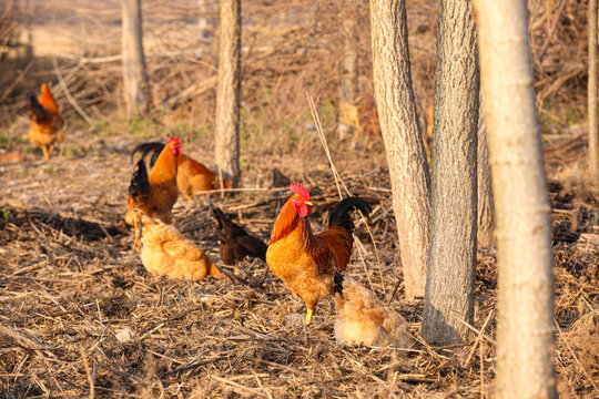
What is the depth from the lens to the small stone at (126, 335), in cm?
763.7
